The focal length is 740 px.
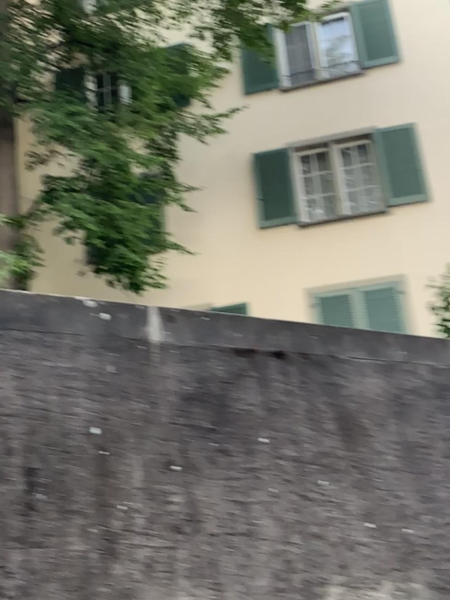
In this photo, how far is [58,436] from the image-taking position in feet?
7.95

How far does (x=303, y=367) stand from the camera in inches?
124

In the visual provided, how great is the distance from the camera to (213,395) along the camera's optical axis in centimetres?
284

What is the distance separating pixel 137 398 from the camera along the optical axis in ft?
8.68

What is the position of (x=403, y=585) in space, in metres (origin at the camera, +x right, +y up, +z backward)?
(0.69, -1.10, -2.97)

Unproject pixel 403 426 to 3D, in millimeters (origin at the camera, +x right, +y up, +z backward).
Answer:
(786, -554, -3333)

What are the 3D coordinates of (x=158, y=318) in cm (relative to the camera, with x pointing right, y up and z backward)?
(-25, -7, -282)

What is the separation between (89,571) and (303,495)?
91 cm

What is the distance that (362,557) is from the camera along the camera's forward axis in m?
2.92

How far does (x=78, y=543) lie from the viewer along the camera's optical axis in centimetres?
233

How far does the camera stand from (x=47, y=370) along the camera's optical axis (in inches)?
98.1

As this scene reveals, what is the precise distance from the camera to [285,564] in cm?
272

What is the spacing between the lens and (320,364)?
126 inches
